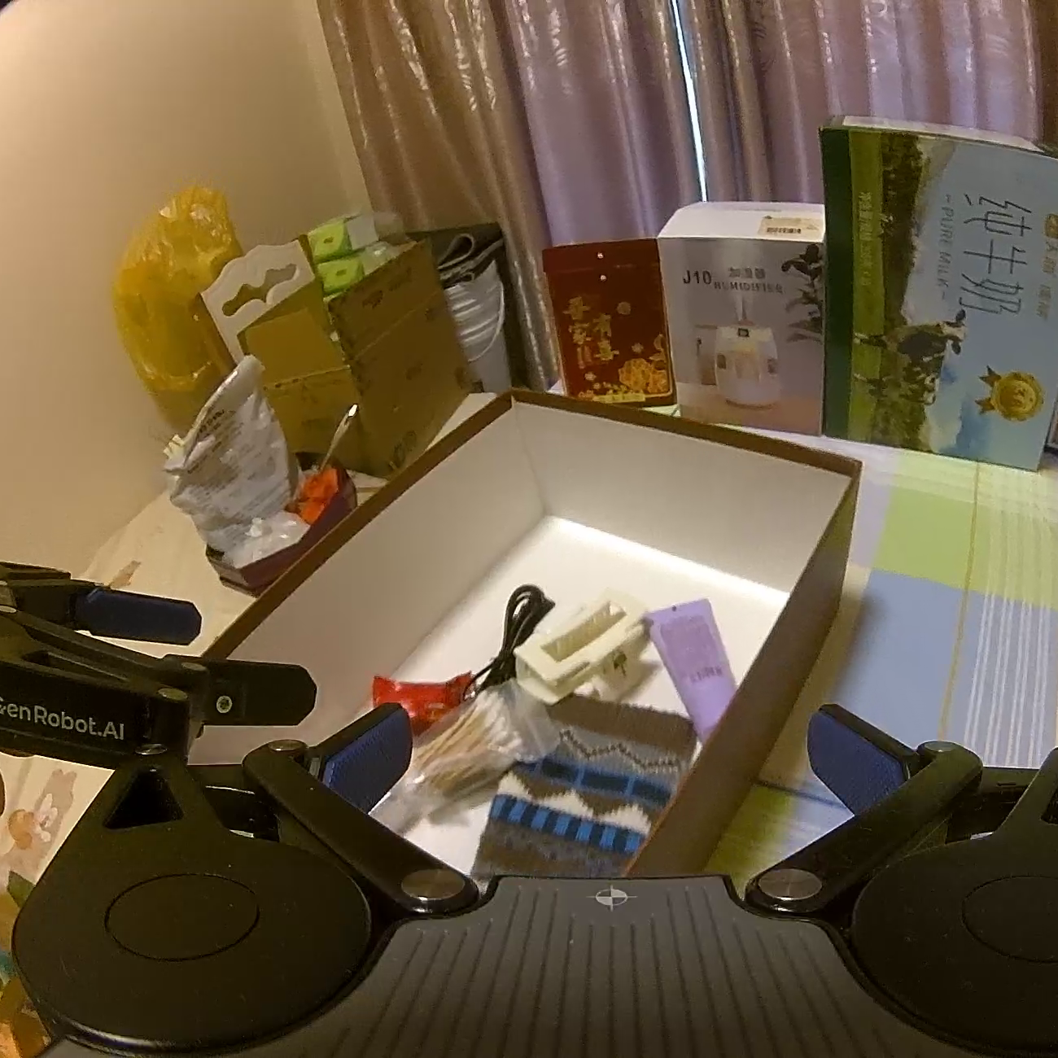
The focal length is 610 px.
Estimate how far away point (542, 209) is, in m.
1.345
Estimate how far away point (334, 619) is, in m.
0.334
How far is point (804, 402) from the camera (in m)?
0.488
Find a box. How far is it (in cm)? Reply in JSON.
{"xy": [741, 266], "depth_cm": 42.3}
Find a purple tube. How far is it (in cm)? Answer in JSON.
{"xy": [686, 637], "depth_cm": 35.6}
